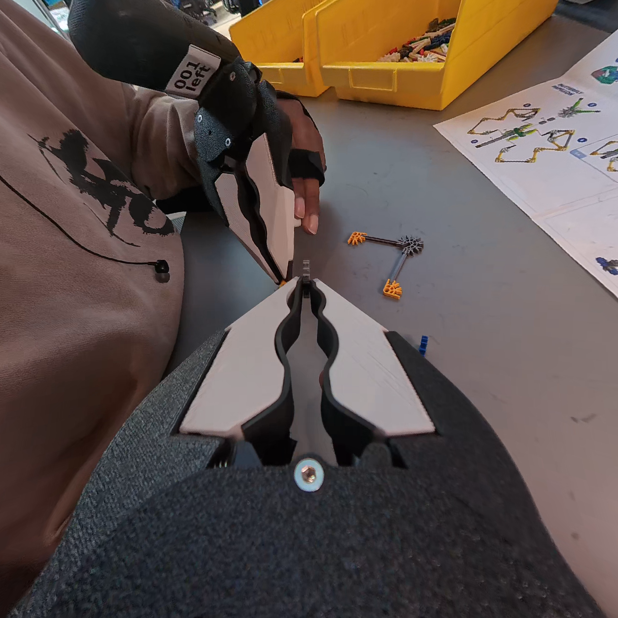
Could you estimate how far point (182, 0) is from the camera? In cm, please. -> 355.9
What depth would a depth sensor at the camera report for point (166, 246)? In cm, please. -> 28.9
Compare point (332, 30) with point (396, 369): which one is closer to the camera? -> point (396, 369)
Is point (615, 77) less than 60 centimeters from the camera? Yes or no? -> yes
